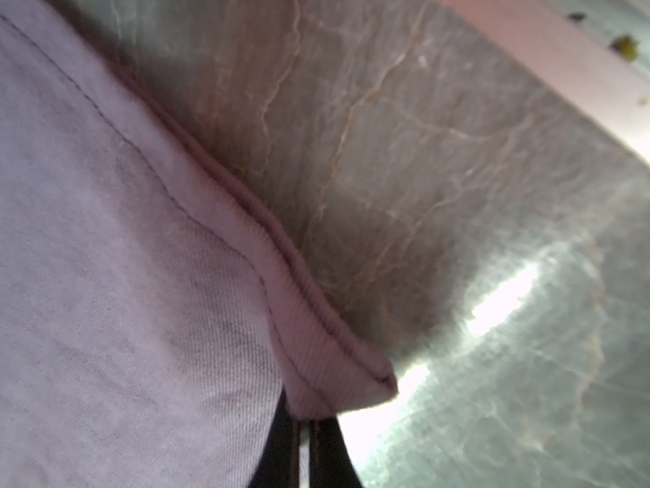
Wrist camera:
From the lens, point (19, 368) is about 4.7 inches away.
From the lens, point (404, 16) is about 2.5 inches away.
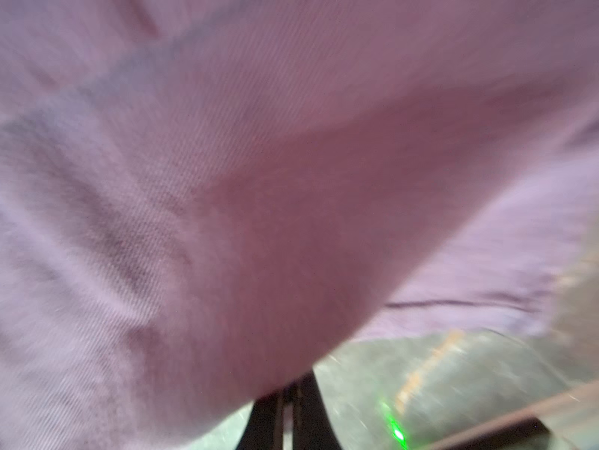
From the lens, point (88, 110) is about 2.6 inches away.
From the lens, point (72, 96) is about 2.5 inches away.
